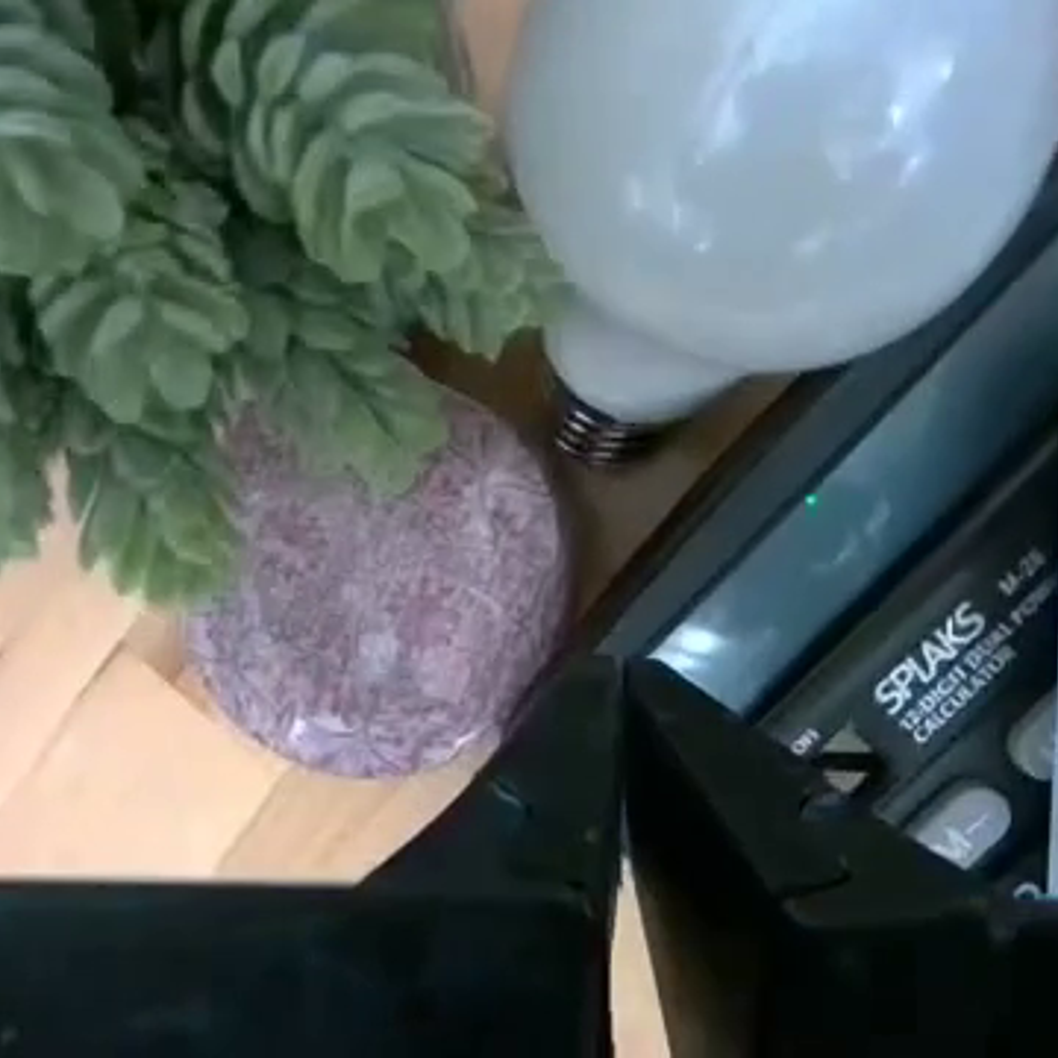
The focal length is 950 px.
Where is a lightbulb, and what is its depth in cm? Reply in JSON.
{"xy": [783, 151], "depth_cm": 9.0}
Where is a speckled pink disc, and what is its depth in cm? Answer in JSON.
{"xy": [371, 645], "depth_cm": 13.9}
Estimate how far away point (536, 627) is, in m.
0.139
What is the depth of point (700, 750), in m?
0.079
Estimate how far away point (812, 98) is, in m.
0.088
